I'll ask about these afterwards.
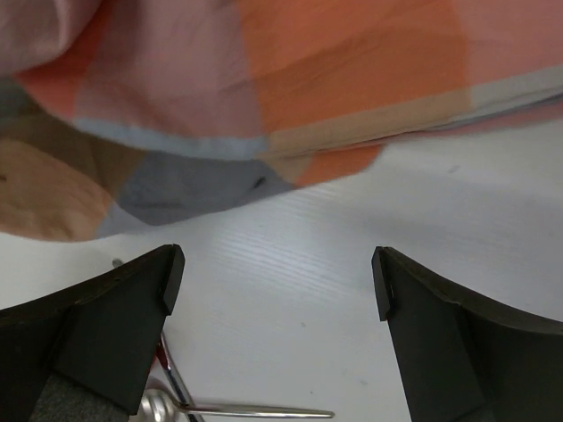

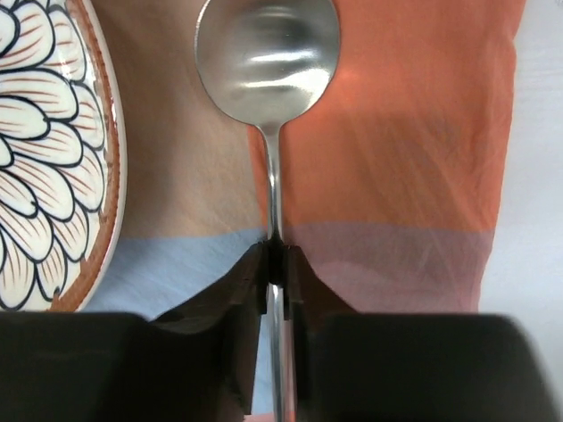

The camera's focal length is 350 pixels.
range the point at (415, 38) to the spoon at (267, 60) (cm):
5.0
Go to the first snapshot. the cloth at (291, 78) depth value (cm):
18.1
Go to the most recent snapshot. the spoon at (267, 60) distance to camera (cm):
12.0
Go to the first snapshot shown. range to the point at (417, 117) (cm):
18.2
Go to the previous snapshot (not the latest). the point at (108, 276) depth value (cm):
10.9
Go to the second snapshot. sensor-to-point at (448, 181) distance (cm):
13.0
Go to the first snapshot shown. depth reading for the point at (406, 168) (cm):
21.9
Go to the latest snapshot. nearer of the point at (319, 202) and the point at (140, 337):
point at (140, 337)
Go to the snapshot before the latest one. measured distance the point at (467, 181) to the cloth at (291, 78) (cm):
12.4
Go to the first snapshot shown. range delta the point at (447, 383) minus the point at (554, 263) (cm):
-12.0
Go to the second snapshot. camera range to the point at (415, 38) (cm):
11.5
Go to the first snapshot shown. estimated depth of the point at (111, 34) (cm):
18.9
